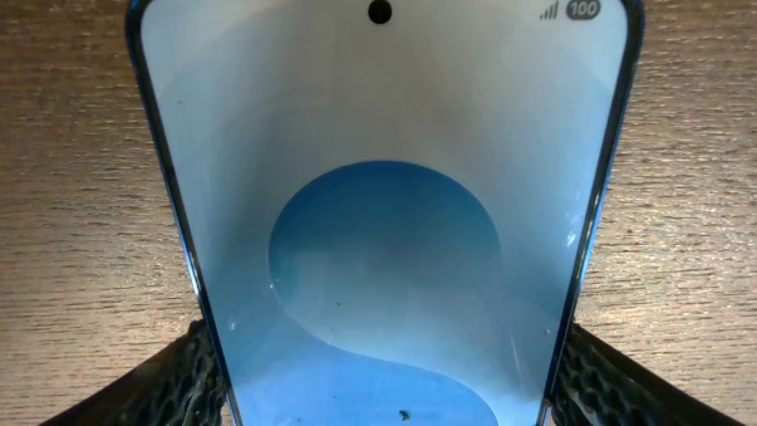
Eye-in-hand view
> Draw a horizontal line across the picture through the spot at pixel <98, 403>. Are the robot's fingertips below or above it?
above
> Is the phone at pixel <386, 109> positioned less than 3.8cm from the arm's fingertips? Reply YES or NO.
NO
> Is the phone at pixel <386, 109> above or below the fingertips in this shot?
above
